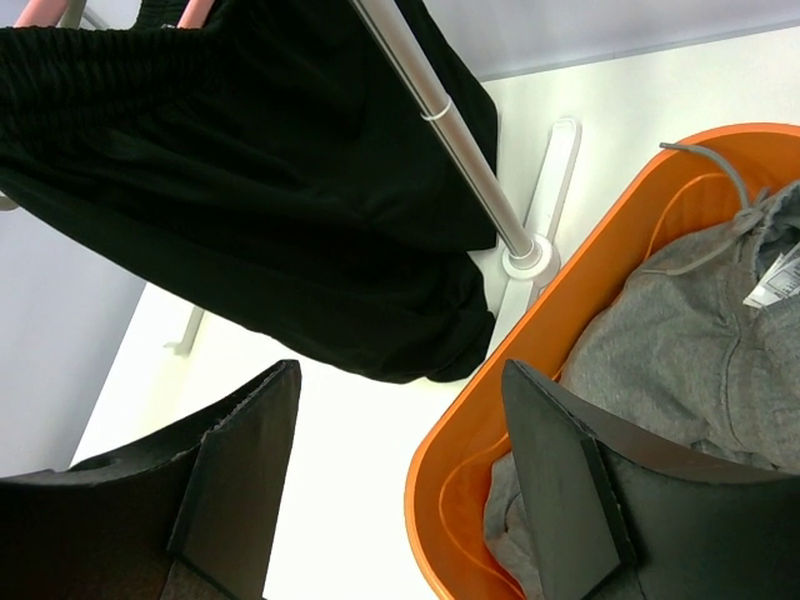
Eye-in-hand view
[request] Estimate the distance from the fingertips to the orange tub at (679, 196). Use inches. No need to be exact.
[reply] About 13 inches.
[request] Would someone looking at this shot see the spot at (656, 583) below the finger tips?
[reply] Yes.
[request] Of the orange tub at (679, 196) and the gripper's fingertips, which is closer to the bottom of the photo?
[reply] The gripper's fingertips.
